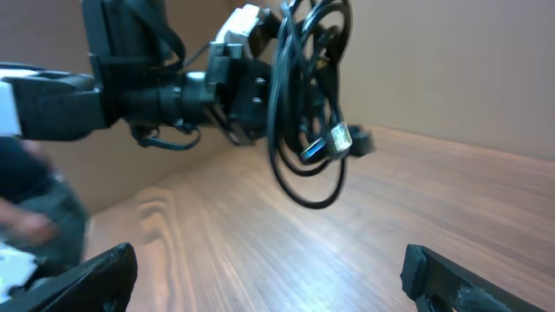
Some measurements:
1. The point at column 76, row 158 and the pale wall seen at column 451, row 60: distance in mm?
964
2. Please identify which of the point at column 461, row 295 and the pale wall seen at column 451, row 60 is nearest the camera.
point at column 461, row 295
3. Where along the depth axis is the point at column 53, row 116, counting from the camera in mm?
253
